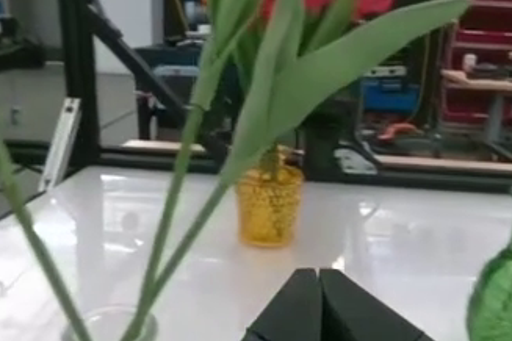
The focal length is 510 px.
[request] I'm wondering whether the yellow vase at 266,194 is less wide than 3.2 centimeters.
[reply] No.
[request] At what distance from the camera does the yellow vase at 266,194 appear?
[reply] The yellow vase at 266,194 sits about 51.9 centimeters away.
